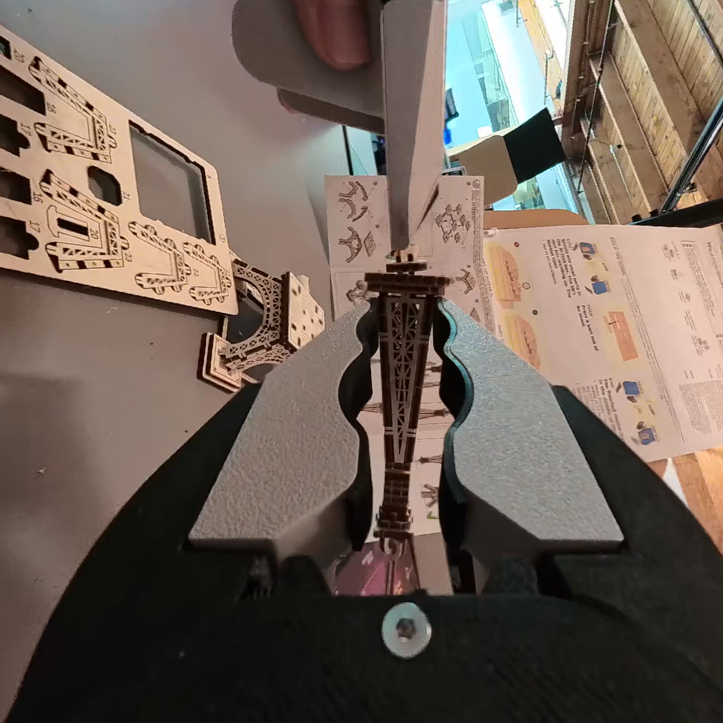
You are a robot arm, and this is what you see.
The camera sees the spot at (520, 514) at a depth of 6.6cm.
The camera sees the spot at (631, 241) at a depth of 49.9cm.
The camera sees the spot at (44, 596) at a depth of 13.7cm.
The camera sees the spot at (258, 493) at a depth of 7.3cm.
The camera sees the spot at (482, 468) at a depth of 7.4cm.
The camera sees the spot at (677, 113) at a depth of 406.5cm.
